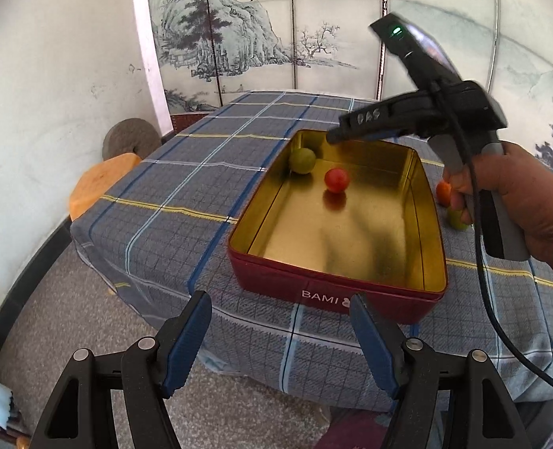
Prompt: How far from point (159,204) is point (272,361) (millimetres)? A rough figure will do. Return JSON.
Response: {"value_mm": 247}

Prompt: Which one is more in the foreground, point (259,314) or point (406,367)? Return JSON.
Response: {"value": "point (406,367)"}

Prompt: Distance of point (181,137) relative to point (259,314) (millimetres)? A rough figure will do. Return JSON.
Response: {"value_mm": 418}

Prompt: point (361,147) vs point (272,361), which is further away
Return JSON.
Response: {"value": "point (361,147)"}

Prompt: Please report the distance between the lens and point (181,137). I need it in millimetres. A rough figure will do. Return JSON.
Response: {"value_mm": 466}

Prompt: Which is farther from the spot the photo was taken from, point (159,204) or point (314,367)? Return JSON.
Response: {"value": "point (159,204)"}

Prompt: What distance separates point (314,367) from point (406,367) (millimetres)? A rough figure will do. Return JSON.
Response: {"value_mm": 134}

